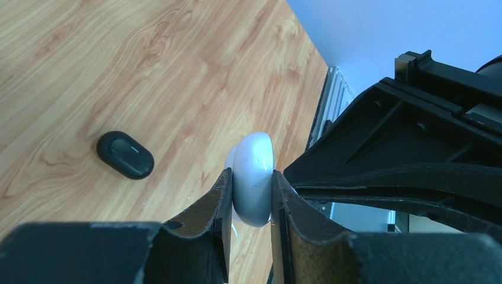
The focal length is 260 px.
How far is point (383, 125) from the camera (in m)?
0.143
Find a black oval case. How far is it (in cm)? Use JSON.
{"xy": [122, 153], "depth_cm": 28.3}
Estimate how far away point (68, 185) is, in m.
0.260
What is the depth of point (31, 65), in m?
0.253
